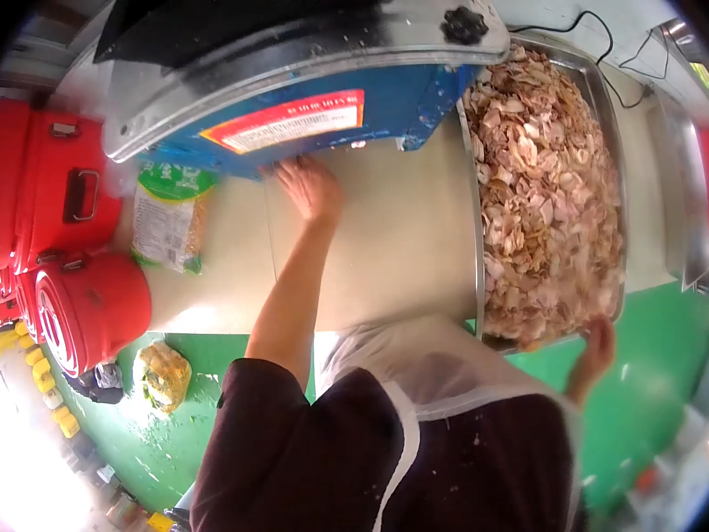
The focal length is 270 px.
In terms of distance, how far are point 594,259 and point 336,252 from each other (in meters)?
0.509

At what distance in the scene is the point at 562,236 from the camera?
36.7 centimetres

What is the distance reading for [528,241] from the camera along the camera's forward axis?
37.8cm

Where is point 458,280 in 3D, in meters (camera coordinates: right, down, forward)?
(0.177, 0.024, 0.440)

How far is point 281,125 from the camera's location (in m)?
0.192

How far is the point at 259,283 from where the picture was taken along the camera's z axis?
480 millimetres

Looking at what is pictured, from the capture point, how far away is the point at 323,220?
37.6 centimetres

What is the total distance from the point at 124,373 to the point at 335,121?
8.723 feet

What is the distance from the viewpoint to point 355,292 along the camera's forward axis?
0.465m

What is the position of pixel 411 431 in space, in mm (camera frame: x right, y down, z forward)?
(33, 95, 132)

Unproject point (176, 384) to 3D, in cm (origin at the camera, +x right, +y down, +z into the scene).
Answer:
(-109.8, 71.3, 129.2)

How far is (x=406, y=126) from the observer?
0.825 ft

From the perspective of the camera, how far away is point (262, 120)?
170 millimetres

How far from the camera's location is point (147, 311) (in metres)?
0.491
